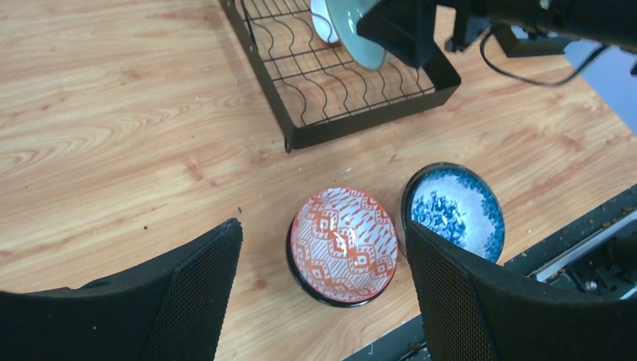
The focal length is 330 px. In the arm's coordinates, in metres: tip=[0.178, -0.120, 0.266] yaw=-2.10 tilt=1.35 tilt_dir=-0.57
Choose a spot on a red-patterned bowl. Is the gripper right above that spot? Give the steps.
Red-patterned bowl: pixel (341, 248)
Where the gripper would land: (283, 299)
Error right in the picture ≈ 0.060 m
Error up in the picture ≈ 0.054 m
Picture right, in the arm's axes = (cos(yaw), sin(yaw)) = (cos(-2.10), sin(-2.10)) = (-0.505, -0.863)
Picture up, in the arm's axes = (-sin(yaw), cos(yaw)) = (0.863, -0.505)
Move = error right × picture right + error up × picture up = 0.060 × (-0.505, -0.863) + 0.054 × (0.863, -0.505) = (0.016, -0.079) m
Goal = tip + move = (0.178, -0.120) + (0.016, -0.079) = (0.194, -0.199) m
Length of the move = √(0.016² + (-0.079)²) = 0.081 m
Lined up (within 0.02 m)? 0.081 ≥ 0.02, so no
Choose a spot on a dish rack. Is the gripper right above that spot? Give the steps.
Dish rack: pixel (333, 98)
Where the gripper would land: (283, 299)
Error right in the picture ≈ 0.055 m
Error up in the picture ≈ 0.306 m
Picture right, in the arm's axes = (cos(yaw), sin(yaw)) = (cos(-2.10), sin(-2.10)) = (-0.505, -0.863)
Picture up, in the arm's axes = (-sin(yaw), cos(yaw)) = (0.863, -0.505)
Move = error right × picture right + error up × picture up = 0.055 × (-0.505, -0.863) + 0.306 × (0.863, -0.505) = (0.236, -0.202) m
Goal = tip + move = (0.178, -0.120) + (0.236, -0.202) = (0.414, -0.322) m
Length of the move = √(0.236² + (-0.202)²) = 0.311 m
Lined up (within 0.02 m)? 0.311 ≥ 0.02, so no
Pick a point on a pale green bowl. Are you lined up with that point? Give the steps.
Pale green bowl: pixel (345, 16)
Where the gripper would land: (283, 299)
Error right in the picture ≈ 0.027 m
Error up in the picture ≈ 0.222 m
Picture right, in the arm's axes = (cos(yaw), sin(yaw)) = (cos(-2.10), sin(-2.10)) = (-0.505, -0.863)
Picture up, in the arm's axes = (-sin(yaw), cos(yaw)) = (0.863, -0.505)
Move = error right × picture right + error up × picture up = 0.027 × (-0.505, -0.863) + 0.222 × (0.863, -0.505) = (0.178, -0.135) m
Goal = tip + move = (0.178, -0.120) + (0.178, -0.135) = (0.356, -0.255) m
Length of the move = √(0.178² + (-0.135)²) = 0.223 m
Lined up (within 0.02 m)? 0.223 ≥ 0.02, so no
